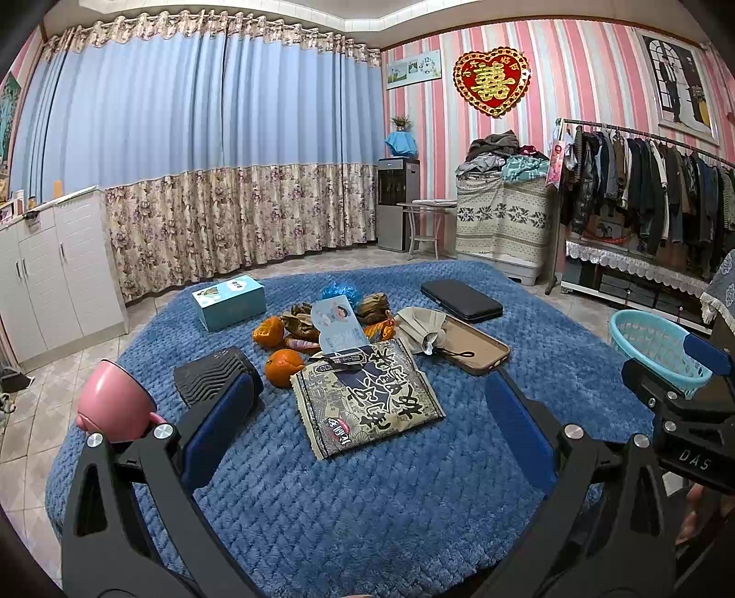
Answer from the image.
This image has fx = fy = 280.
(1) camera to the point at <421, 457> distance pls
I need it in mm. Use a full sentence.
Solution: The distance from the camera to the point at <421, 457> is 192 mm.
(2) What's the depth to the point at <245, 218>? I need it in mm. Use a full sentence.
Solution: The camera sees the point at <245, 218> at a depth of 2294 mm.
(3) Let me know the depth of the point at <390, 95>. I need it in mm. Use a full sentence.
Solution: Relative to the camera, the point at <390, 95> sits at a depth of 2831 mm.
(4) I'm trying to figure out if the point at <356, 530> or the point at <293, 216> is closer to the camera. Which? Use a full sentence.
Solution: Of the point at <356, 530> and the point at <293, 216>, the camera is closer to the point at <356, 530>.
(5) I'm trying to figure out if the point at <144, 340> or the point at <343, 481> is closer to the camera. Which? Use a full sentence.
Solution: For the point at <144, 340> versus the point at <343, 481>, closer to the camera is the point at <343, 481>.
